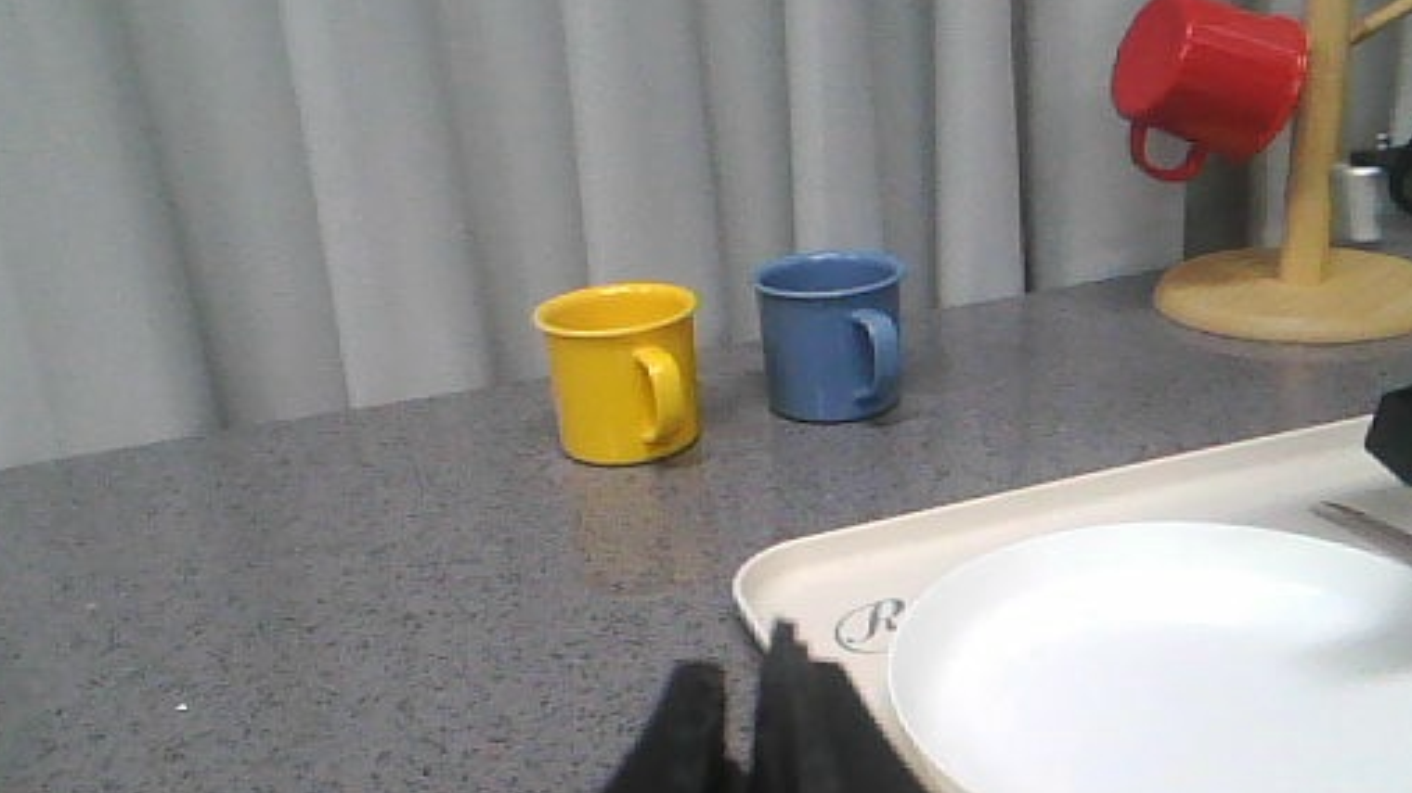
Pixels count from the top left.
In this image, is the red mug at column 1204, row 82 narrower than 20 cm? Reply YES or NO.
YES
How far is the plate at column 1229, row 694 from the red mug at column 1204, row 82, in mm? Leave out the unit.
370
